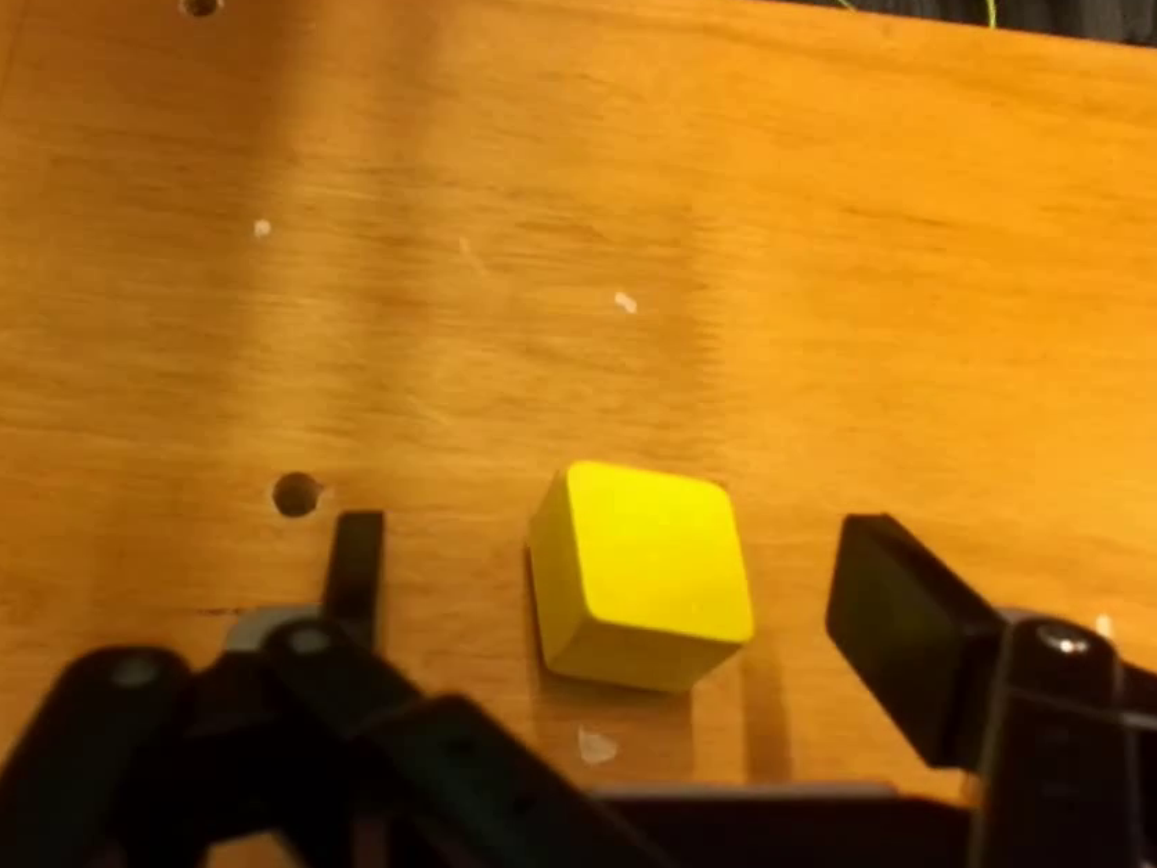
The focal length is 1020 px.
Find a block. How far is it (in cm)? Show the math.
Position in the image: (664, 553)
Opposite edges: (528, 562), (749, 594)
Size in the image = √((749 - 528)² + (594 - 562)²) = 223 px
Actual size ≈ 4.4 cm
Depth = focal length · actual size / size in the image = 1020 · 4.4 / 223 = 20.1 cm
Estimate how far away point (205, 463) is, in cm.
22.1
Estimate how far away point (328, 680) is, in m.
0.110
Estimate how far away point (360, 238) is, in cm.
24.7
